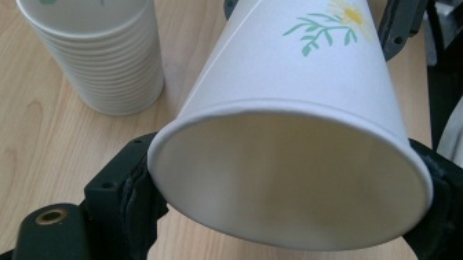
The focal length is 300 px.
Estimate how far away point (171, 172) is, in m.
0.081
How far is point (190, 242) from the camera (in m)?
0.221
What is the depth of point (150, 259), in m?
0.213
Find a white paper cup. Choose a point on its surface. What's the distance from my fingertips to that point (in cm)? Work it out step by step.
Where the fingertips would meet: pixel (266, 152), depth ≈ 11.2 cm
White paper cup: pixel (287, 110), depth ≈ 5.4 cm
Ahead = object depth − fingertip depth = 5.4 − 11.2 = -5.8 cm
Right of the fingertips ≈ -0.1 cm
Down from the fingertips ≈ -0.9 cm
Total distance = √(ahead² + right² + down²) = √((-5.8)² + (-0.1)² + (-0.9)²) = 5.9 cm
